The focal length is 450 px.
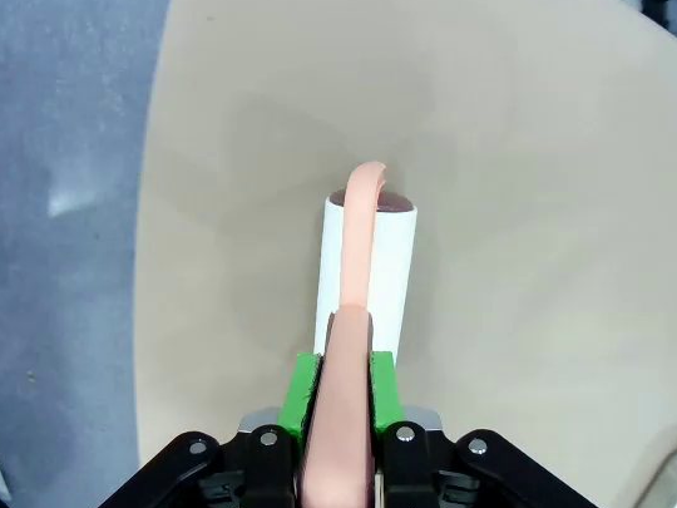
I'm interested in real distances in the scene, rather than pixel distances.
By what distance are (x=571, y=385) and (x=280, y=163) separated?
0.875ft

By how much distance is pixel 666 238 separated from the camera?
28.3 centimetres

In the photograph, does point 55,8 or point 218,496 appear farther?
point 55,8

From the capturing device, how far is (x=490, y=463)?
9.5 cm

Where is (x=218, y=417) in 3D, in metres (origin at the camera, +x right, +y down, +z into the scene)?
(-0.076, 0.103, 0.270)

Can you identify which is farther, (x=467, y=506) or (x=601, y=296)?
(x=601, y=296)

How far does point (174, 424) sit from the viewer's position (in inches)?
10.52

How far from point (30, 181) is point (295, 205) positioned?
1.074 meters

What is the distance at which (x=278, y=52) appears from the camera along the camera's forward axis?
0.690ft

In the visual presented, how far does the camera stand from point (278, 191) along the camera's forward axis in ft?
0.764

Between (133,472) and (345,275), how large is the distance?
1.496 meters

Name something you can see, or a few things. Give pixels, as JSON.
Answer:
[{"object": "roller", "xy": [384, 265]}]

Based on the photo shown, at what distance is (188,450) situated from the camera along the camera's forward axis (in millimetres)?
98

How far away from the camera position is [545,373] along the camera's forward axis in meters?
0.299

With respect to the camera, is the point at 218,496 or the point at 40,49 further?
the point at 40,49

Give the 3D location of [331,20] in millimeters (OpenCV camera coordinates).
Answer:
(-3, -118, 209)

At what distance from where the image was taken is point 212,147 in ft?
0.722

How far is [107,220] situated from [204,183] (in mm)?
964
